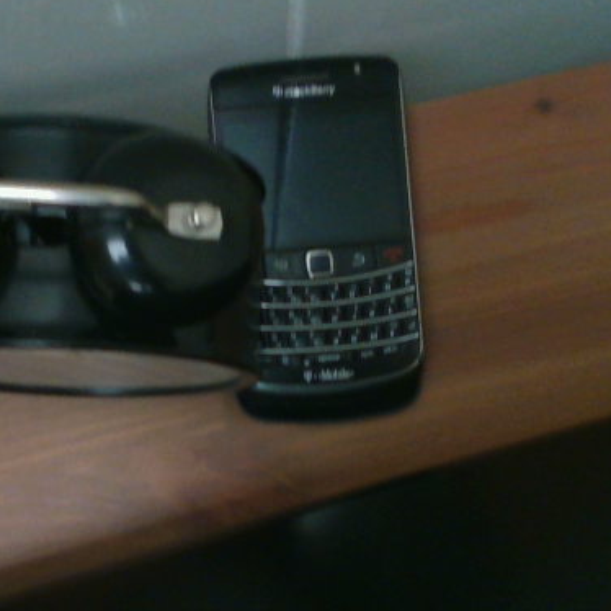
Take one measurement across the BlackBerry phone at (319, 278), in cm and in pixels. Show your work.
Actual span ≈ 10.5 cm
Opposite edges: (302, 59), (331, 417)
Apparent span = sqrt((331 - 302)^2 + (417 - 59)^2) = 359 px
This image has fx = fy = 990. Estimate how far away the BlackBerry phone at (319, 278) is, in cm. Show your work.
Distance = focal length * actual span / apparent span = 990 * 10.5 / 359 = 29.0 cm
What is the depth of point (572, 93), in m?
0.30
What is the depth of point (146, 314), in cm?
20.2
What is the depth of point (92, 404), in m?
0.30
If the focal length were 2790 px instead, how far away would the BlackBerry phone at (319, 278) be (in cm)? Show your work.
Distance = focal length * actual span / apparent span = 2790 * 10.5 / 359 = 81.6 cm
